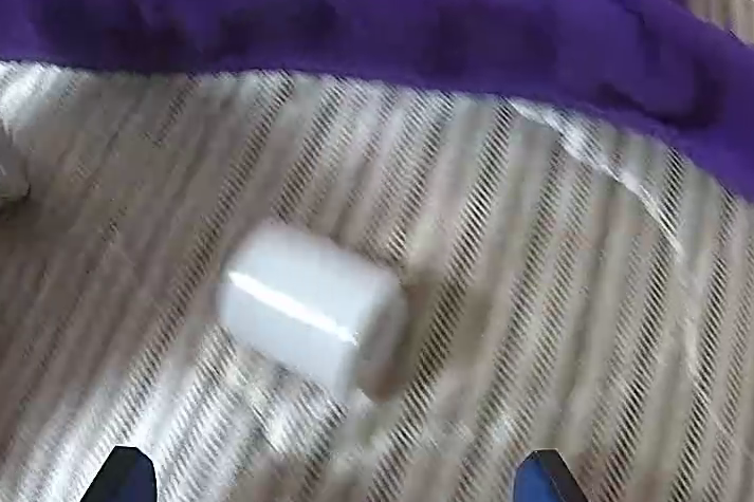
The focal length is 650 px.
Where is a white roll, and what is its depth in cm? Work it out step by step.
Position in the image: (300, 300)
Edge pixels: (283, 364), (341, 248)
Apparent size = √((341 − 283)² + (364 − 248)²) = 130 px
Actual size ≈ 2.7 cm
Depth = focal length × actual size ÷ apparent size = 650 × 2.7 ÷ 130 = 13.5 cm
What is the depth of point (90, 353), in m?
0.161
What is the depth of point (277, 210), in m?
0.168
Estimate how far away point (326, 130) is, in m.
0.176
